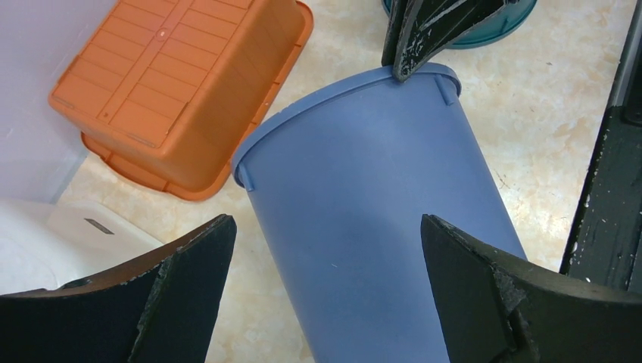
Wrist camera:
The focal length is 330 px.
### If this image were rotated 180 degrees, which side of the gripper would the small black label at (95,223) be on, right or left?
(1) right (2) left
1

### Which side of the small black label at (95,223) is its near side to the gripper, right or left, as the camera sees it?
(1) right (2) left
1

